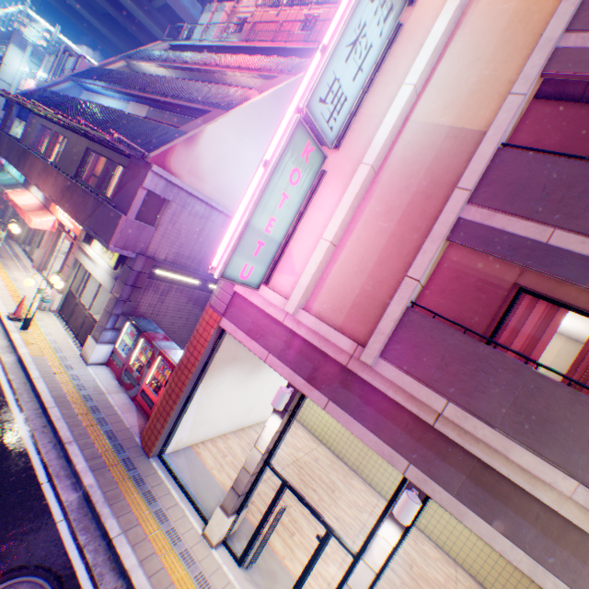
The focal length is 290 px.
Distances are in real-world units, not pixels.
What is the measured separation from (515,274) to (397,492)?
472 centimetres

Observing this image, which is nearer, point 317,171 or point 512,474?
point 512,474

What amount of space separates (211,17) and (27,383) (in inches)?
997

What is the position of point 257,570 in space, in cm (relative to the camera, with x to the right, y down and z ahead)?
(-86, 635, 678)

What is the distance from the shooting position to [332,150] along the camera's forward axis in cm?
696

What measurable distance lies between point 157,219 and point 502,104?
997cm

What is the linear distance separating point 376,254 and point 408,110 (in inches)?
122

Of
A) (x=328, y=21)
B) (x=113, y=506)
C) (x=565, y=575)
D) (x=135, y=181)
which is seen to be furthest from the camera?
(x=328, y=21)

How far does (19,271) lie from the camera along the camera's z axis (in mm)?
14445

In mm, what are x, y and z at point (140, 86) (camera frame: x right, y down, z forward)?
(-7925, -10717, 15141)

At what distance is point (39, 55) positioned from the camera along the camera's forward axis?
2578cm

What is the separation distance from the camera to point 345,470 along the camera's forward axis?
40.5 feet

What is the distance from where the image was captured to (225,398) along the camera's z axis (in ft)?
31.9

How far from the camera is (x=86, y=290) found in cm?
1334

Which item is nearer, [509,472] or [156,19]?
[509,472]

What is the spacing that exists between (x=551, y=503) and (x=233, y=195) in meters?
12.2

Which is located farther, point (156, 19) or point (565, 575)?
point (156, 19)

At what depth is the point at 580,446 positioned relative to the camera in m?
3.99

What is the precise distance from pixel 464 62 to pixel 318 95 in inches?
119

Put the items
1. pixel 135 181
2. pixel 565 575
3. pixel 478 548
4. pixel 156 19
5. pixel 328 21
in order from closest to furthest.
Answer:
pixel 565 575 → pixel 135 181 → pixel 478 548 → pixel 328 21 → pixel 156 19

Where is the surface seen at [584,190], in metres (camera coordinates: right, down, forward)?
(4.37, -1.57, 4.43)

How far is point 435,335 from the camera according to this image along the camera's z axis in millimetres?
5074

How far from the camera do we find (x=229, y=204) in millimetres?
12148
